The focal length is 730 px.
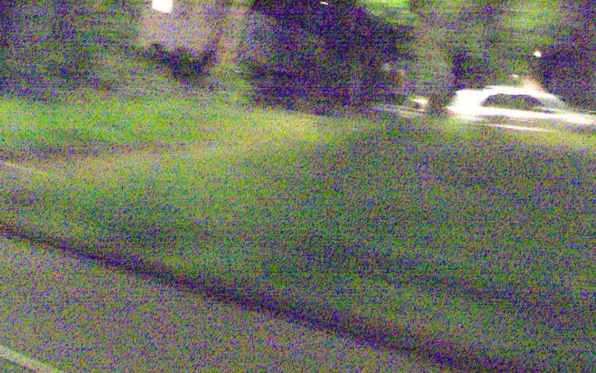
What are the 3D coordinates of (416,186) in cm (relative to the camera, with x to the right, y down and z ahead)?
(118, -1, 739)

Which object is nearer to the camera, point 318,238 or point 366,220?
point 318,238

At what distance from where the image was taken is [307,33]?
62874 millimetres

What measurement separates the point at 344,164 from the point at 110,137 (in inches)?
241

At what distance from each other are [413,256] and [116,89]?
1262 cm

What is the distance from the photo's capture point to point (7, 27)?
15.5 meters

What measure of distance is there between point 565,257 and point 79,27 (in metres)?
13.5

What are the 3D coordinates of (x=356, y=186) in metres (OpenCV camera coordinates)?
(0.62, -0.01, 7.88)

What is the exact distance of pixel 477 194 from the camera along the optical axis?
25.5 ft

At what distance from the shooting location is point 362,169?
7.70 metres

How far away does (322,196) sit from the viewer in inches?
311

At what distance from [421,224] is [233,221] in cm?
174

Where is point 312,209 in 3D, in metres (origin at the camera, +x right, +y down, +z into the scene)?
(0.14, 0.21, 7.24)

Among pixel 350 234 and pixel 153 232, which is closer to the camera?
pixel 153 232

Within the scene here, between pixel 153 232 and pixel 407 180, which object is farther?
pixel 407 180

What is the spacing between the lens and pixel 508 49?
13.8 metres

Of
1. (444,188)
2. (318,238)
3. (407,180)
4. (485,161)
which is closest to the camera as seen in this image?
(318,238)

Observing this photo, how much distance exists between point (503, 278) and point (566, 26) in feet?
29.2

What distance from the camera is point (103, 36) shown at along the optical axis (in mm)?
17923

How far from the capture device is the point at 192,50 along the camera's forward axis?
43810 mm

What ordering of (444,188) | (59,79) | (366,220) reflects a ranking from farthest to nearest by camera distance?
(59,79) > (444,188) > (366,220)

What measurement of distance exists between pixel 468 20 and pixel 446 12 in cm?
143

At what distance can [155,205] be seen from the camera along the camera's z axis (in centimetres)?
750
